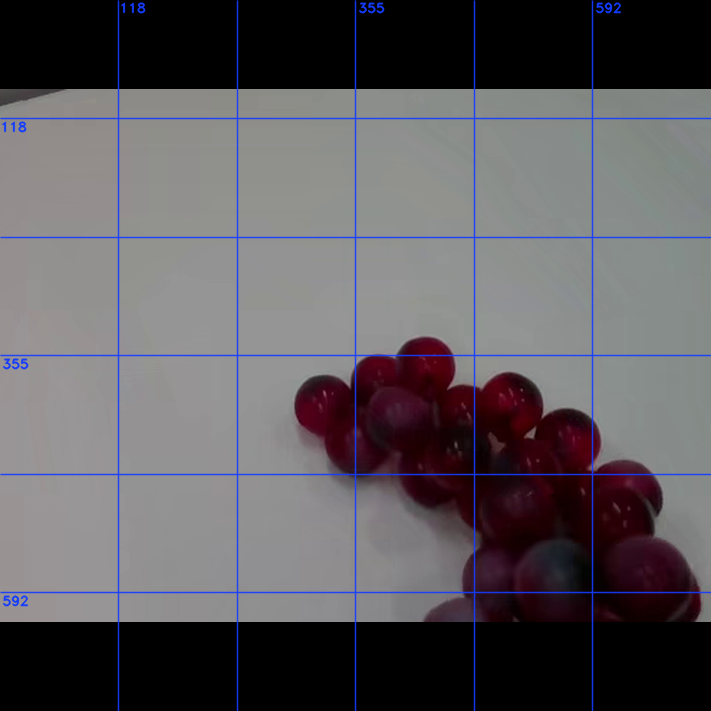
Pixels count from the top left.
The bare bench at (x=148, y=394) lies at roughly 32.1 cm from the camera.
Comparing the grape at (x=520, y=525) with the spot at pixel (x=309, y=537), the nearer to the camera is the grape at (x=520, y=525).
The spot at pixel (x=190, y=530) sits 27.6 cm from the camera.
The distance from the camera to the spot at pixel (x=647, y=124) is 41.5 cm.
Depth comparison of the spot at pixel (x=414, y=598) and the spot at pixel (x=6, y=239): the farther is the spot at pixel (x=6, y=239).
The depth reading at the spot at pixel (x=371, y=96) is 45.7 cm.
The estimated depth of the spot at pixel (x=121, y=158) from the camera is 43.6 cm.
